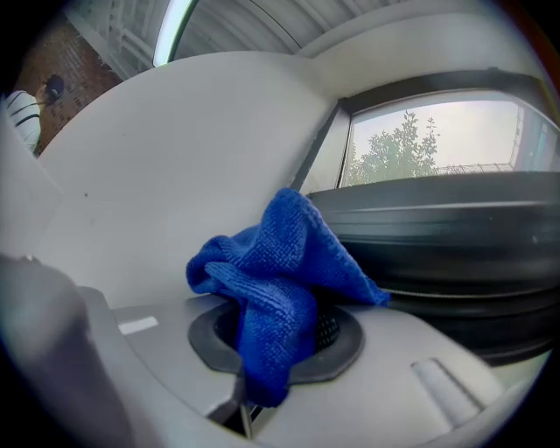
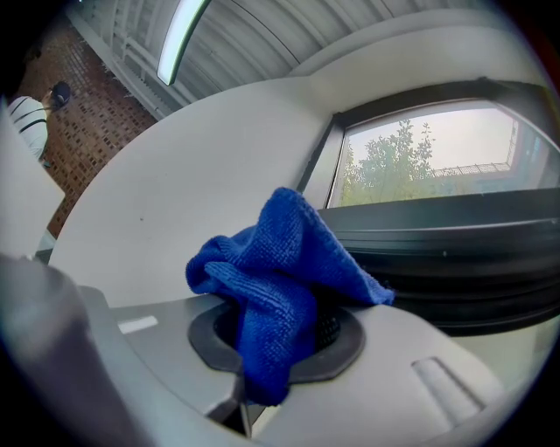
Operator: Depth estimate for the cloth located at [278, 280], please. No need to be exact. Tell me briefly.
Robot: Roughly 60 mm.
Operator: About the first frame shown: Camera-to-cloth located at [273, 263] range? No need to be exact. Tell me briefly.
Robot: 62 mm from the camera.
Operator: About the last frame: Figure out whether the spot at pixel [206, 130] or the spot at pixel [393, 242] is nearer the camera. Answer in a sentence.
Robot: It looks like the spot at pixel [393, 242] is nearer.
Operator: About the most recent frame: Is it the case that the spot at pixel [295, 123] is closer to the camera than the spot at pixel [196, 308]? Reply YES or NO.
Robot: NO
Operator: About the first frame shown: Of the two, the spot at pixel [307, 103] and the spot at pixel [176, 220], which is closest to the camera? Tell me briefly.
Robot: The spot at pixel [176, 220], I think.
